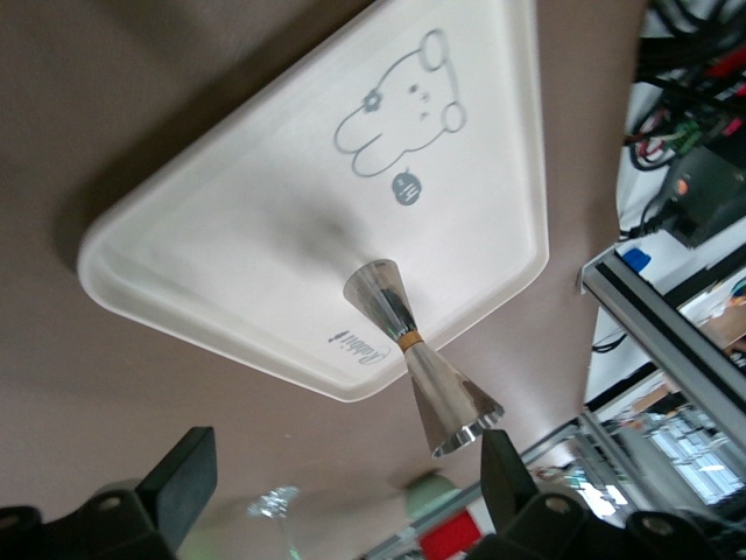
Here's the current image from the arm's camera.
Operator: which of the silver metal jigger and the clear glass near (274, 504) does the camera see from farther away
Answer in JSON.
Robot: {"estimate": "clear glass"}
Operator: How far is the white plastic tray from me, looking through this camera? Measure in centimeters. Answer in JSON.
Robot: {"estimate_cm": 22.3}
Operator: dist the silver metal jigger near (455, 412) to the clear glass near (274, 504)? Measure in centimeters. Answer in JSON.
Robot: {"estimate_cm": 44.5}
